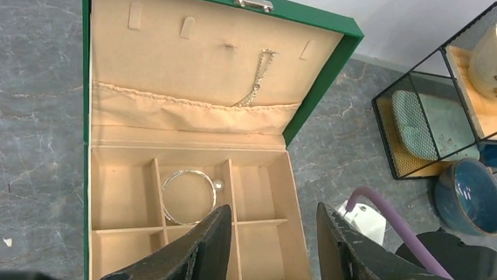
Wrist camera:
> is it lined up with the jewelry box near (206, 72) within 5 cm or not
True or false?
False.
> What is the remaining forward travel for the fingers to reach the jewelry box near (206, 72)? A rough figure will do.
20 cm.
